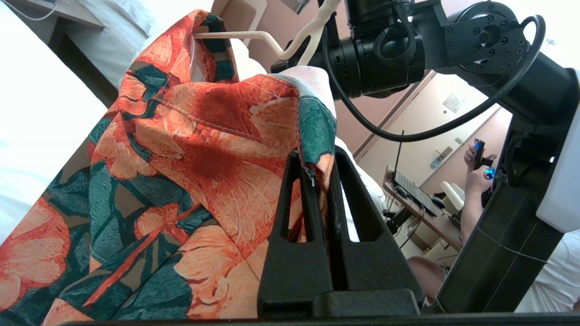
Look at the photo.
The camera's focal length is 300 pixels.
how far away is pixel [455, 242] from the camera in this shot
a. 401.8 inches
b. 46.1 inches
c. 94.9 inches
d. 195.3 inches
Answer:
b
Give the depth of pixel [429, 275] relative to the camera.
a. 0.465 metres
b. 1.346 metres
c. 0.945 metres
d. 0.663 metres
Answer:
b
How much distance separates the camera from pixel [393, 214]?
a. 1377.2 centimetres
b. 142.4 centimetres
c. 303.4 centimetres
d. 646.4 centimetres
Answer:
b
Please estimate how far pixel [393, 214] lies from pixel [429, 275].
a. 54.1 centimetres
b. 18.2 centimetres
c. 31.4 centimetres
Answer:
c
